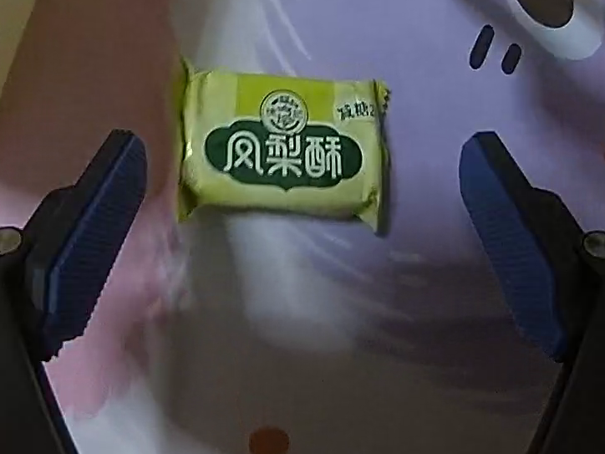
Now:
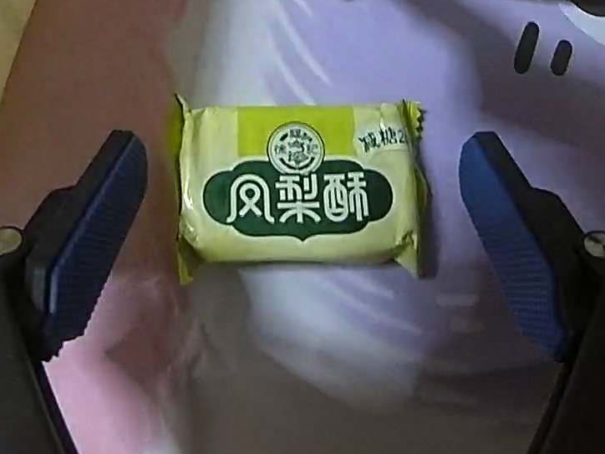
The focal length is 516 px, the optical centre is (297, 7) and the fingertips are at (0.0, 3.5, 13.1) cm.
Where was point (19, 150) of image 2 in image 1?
[32, 96]
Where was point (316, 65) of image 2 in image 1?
[300, 42]
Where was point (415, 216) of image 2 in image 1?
[379, 179]
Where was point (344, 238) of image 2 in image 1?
[320, 192]
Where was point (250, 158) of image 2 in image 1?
[245, 117]
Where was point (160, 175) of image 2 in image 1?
[160, 128]
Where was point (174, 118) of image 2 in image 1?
[179, 78]
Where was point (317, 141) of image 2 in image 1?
[302, 107]
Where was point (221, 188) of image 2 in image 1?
[219, 141]
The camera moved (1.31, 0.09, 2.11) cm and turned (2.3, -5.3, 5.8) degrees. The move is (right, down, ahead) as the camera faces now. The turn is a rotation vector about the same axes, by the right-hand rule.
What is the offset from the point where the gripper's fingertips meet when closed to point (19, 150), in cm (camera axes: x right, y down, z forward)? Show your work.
Same point in image 1: (32, 96)
Lens distortion: too large to triangulate
Depth ≈ 12.6 cm
Right of the camera ≈ -7.8 cm
Down from the camera ≈ 4.0 cm
Offset = (right, down, depth) − fingertips = (-7.8, 4.0, 12.6) − (0.0, 3.5, 13.1) = (-7.8, 0.5, -0.5) cm
Is that point where the fingertips would close? no
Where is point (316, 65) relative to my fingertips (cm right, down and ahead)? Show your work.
Same point in image 1: (300, 42)
Lens distortion: small
Corrected for the turn = (300, 42) rotated by (-2.3, 5.3, -5.8) degrees = (353, 60)
Parallax in x = 353 − 316 = 37 px
Pixels from centre = 353 − 297 = 56 px
Depth = (focal length × move right − pixels from centre × move ahead) ÷ parallax = (516 × 1.31 − 56 × 2.11) ÷ 37 = (675.96 − 118.16) ÷ 37 = 557.8 ÷ 37 = 15.1 cm
Right of the camera = (x − centre x) × depth ÷ focal length = (316 − 297) × 15.1 ÷ 516 = 0.6 cm
Down from the camera = (y − centre y) × depth ÷ focal length = (65 − 7) × 15.1 ÷ 516 = 1.7 cm
Offset = (right, down, depth) − fingertips = (0.6, 1.7, 15.1) − (0.0, 3.5, 13.1) = (0.6, -1.8, 2.0) cm
Is that point where the fingertips would close? no
